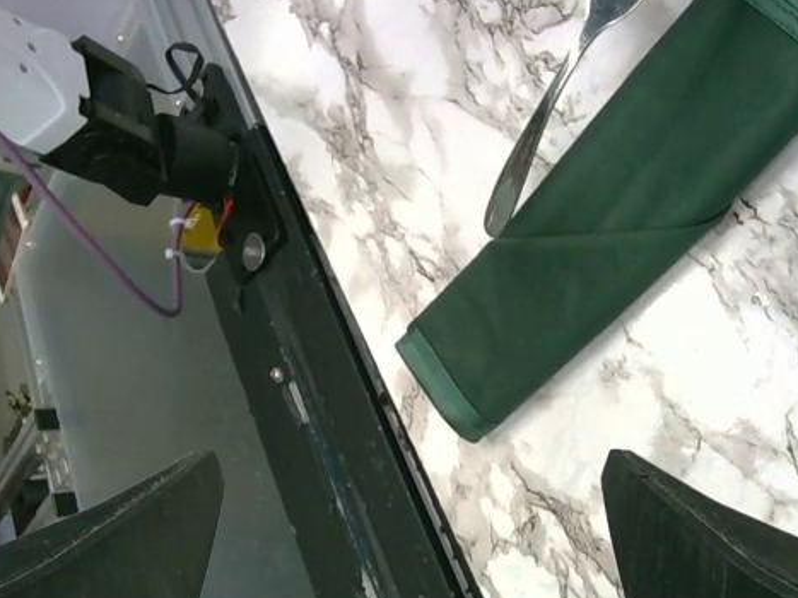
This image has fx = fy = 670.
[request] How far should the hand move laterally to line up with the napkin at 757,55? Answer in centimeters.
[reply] 13.5 right
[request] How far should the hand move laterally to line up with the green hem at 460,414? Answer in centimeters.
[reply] 2.0 right
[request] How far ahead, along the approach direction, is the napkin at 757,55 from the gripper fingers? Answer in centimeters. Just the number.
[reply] 18.7
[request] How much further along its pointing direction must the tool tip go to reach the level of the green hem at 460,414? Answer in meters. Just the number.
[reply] 0.142
